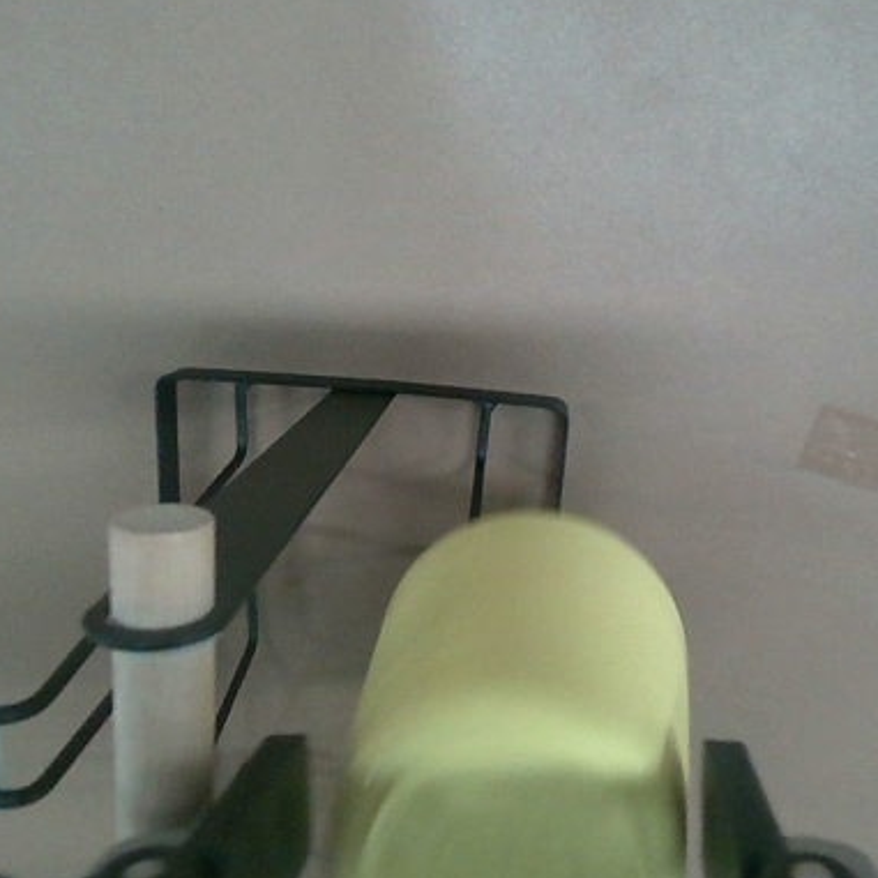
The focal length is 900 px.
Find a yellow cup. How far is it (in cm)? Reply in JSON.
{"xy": [510, 819], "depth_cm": 12.6}
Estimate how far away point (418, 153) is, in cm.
27.5
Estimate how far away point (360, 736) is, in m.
0.14
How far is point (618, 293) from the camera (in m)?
0.29
